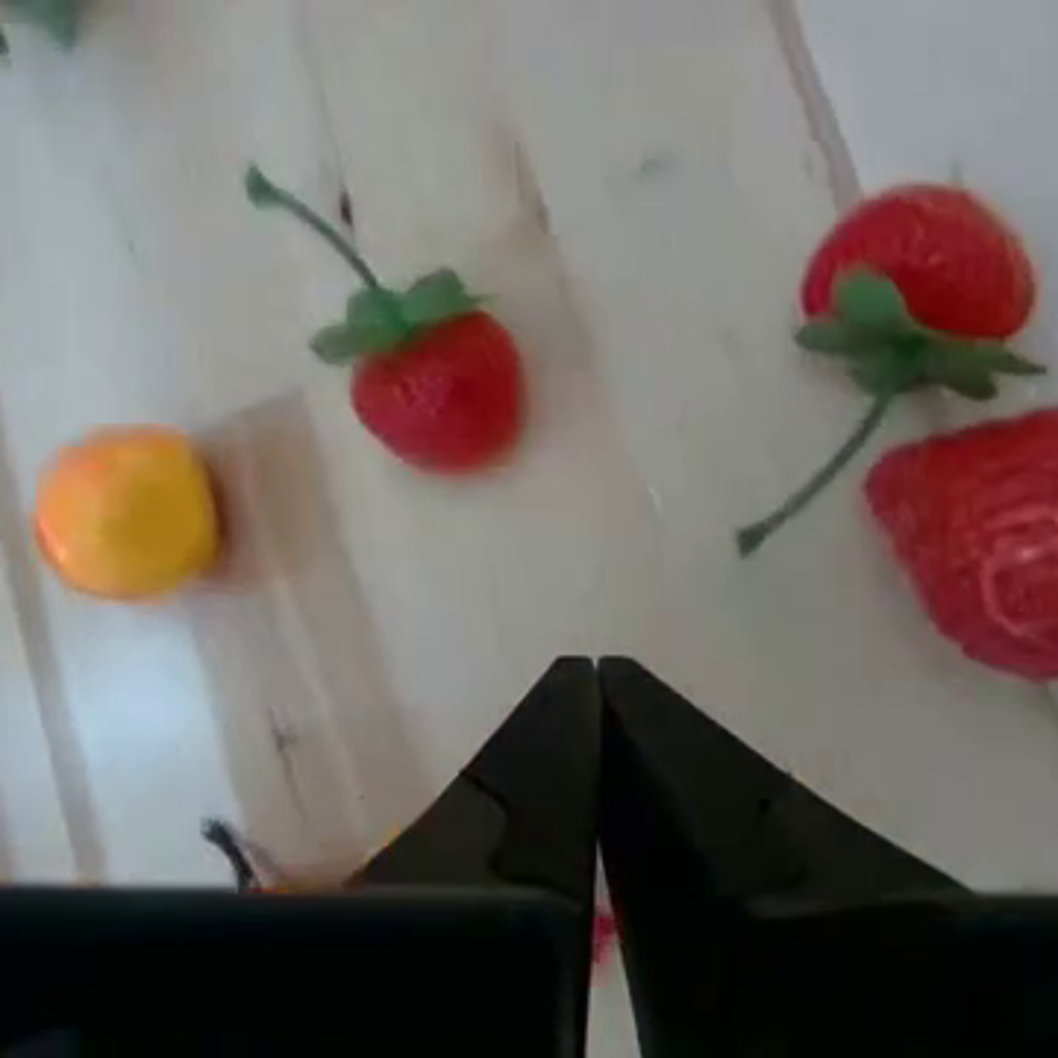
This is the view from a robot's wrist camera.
### Would you mind estimating how wide the small orange fruit is?
about 2.9 cm

### please estimate depth for the small strawberry at pixel <439, 386>
about 14.0 cm

### Depth to the large strawberry at pixel <1027, 536>, please.
about 9.9 cm

### Guess how far the small orange fruit is from the lens.
about 15.5 cm

